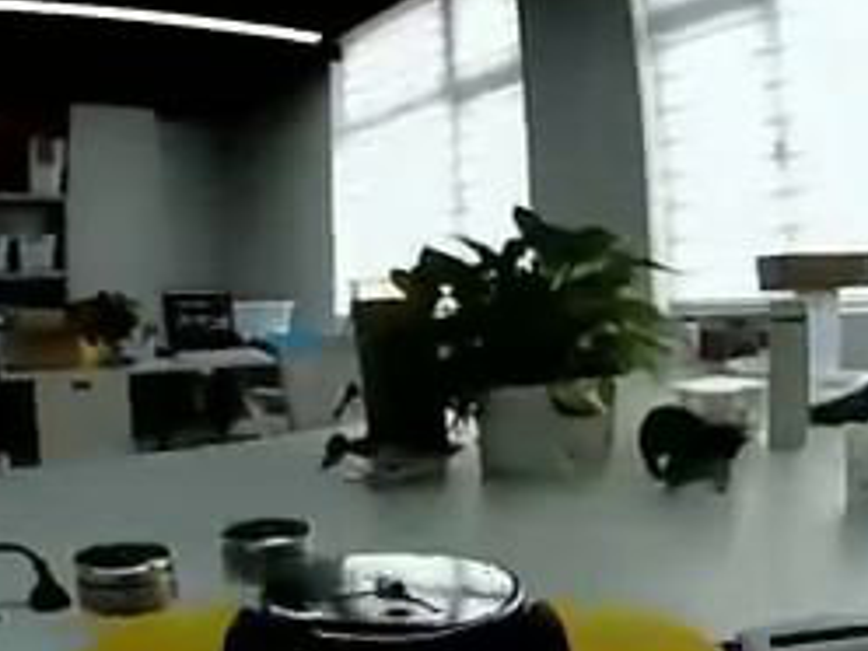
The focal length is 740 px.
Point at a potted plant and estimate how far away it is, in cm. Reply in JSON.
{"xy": [544, 316], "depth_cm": 92.9}
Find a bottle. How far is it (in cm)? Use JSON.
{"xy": [785, 327], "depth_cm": 97.1}
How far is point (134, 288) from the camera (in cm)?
495.8
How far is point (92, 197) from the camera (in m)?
4.867
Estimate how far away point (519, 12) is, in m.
3.110
